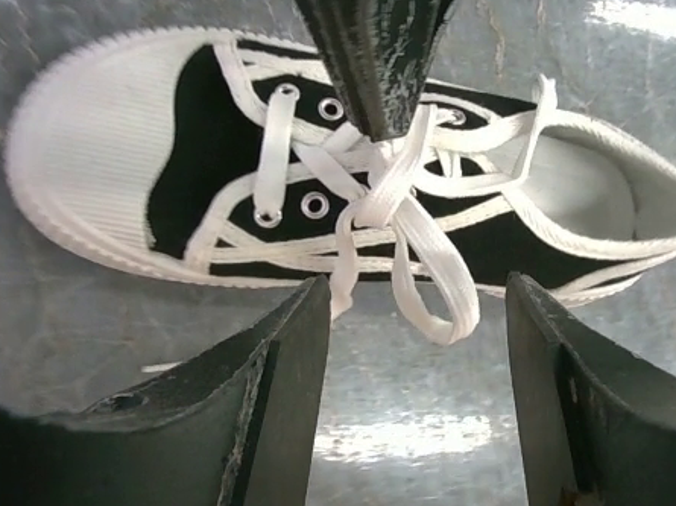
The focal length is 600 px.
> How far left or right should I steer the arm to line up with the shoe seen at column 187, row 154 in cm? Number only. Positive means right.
-7.7
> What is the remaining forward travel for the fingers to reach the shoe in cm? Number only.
6.1
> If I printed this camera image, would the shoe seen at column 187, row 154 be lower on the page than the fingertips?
no
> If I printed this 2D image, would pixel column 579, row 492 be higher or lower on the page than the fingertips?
lower
